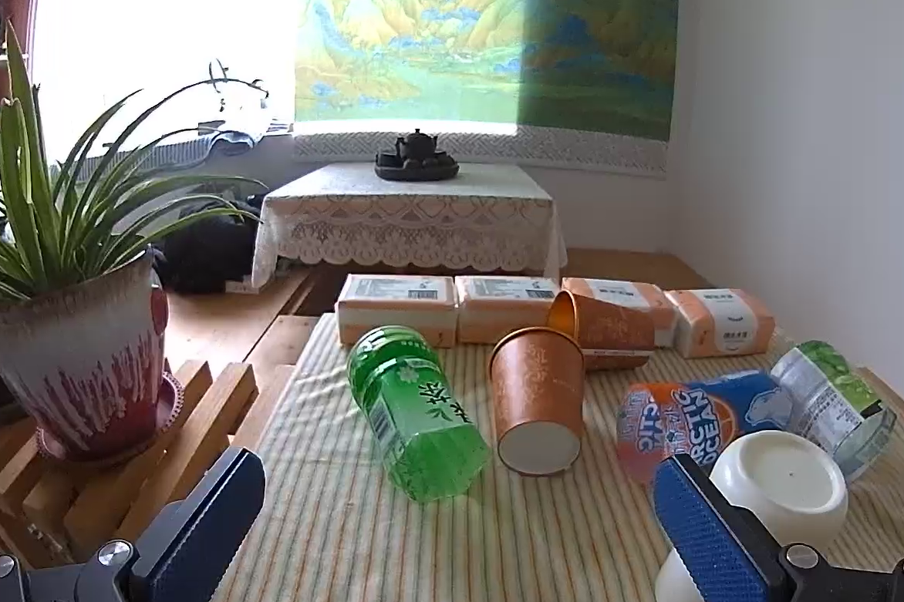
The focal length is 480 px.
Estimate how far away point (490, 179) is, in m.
1.33
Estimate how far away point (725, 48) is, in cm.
131.7
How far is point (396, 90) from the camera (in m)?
1.61
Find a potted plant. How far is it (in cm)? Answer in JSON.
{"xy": [69, 299], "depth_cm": 22.4}
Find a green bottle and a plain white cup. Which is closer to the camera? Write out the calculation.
Green bottle: at (433, 452), depth ≈ 25.6 cm
Plain white cup: at (776, 473), depth ≈ 16.5 cm
Comparison: 16.5 < 25.6
Answer: plain white cup
